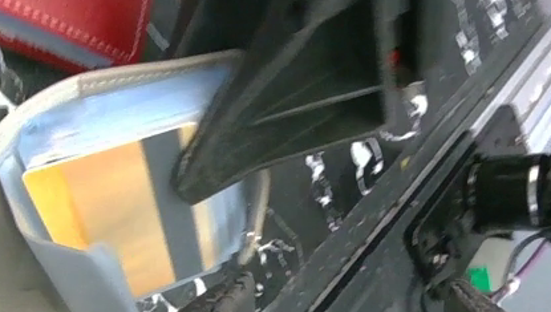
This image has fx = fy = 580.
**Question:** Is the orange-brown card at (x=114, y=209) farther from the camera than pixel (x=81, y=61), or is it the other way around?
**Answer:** pixel (x=81, y=61)

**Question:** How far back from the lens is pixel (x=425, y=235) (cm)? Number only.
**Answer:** 41.2

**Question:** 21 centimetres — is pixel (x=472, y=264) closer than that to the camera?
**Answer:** no

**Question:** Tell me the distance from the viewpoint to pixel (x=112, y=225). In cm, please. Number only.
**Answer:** 20.1

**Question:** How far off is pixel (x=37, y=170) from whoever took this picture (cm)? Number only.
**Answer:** 17.6

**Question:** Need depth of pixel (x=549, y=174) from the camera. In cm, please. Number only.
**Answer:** 39.7

